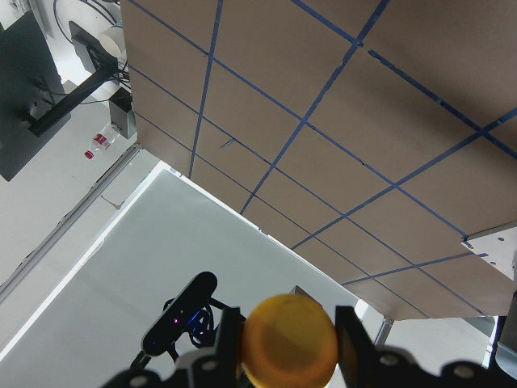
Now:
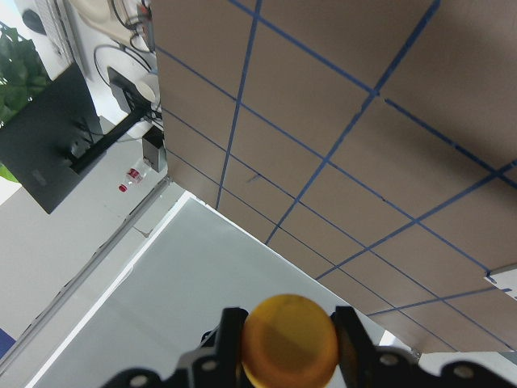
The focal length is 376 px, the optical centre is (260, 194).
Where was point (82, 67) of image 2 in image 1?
[42, 23]
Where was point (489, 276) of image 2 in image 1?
[466, 241]
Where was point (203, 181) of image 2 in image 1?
[175, 147]
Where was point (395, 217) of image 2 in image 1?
[374, 181]
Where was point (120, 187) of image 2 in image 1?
[86, 153]
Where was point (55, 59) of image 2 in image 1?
[11, 11]
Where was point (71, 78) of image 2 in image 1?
[26, 29]
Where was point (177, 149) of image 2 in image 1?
[146, 112]
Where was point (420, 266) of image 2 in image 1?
[397, 233]
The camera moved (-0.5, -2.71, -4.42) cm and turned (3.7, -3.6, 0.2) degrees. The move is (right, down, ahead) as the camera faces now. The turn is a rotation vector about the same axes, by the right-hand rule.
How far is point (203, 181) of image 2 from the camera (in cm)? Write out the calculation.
In image 1: (175, 147)
Lens distortion: small
Corrected for the turn = (175, 147) rotated by (-3.7, 3.6, -0.2) degrees = (200, 172)
Shift in y = 172 - 181 = -9 px, too small to triangulate
Estimated depth: about 134.2 cm
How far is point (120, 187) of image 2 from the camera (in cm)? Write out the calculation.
In image 1: (86, 153)
Lens distortion: small
Corrected for the turn = (86, 153) rotated by (-3.7, 3.6, -0.2) degrees = (115, 179)
Shift in y = 179 - 187 = -8 px, too small to triangulate
Estimated depth: about 152.4 cm
